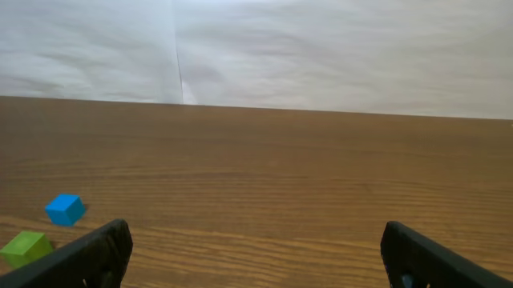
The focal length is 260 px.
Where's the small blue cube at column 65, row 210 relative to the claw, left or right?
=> left
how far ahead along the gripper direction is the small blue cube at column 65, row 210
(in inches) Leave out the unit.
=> 6.2
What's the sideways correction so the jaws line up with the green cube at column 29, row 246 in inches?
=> left 9.0
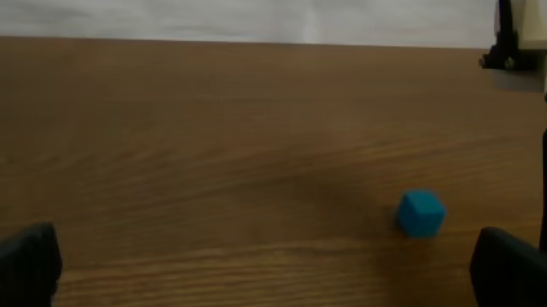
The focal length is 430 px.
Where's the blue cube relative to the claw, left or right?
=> right
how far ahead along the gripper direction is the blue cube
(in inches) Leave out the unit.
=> 8.0
